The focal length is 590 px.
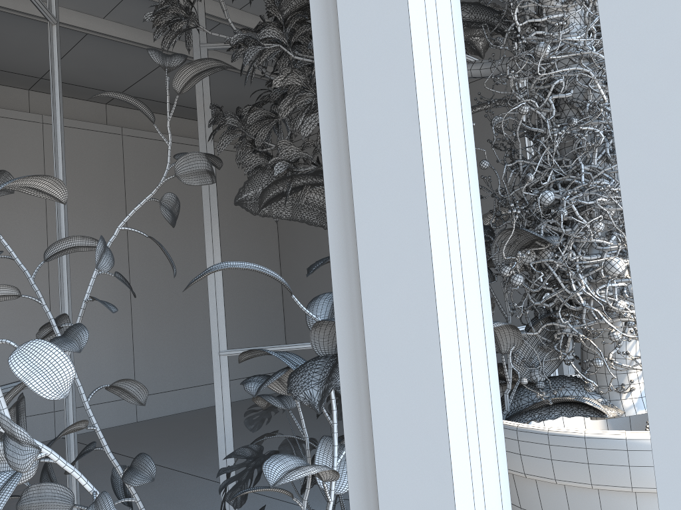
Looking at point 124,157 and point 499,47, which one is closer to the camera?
point 499,47

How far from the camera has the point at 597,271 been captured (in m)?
0.96

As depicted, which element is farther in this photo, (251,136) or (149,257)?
(149,257)

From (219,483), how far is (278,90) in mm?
3611

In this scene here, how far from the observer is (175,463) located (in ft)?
17.3

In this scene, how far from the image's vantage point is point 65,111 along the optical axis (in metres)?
7.81

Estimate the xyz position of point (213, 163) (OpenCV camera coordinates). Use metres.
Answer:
(-0.31, -0.22, 1.43)

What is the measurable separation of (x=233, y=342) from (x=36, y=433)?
2830 millimetres

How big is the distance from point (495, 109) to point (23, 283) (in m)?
5.77

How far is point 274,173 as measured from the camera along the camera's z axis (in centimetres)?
144

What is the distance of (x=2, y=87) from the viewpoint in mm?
7307

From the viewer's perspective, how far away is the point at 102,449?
1.22 metres

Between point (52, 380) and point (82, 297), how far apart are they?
7.08m

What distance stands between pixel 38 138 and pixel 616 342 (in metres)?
7.55

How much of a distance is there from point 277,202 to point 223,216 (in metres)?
7.38

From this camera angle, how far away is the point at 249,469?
5.38 feet

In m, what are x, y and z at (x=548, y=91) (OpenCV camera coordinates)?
(0.38, -0.30, 1.08)

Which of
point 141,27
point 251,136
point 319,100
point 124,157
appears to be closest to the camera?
point 319,100

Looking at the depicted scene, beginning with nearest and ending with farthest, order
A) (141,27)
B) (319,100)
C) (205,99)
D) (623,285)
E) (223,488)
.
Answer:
(319,100)
(623,285)
(223,488)
(205,99)
(141,27)

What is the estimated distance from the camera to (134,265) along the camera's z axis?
305 inches

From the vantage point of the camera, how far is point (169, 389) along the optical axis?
7.90 meters

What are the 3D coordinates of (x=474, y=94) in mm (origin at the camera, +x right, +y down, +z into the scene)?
(1572, -1884, 6918)

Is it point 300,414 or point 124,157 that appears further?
point 124,157
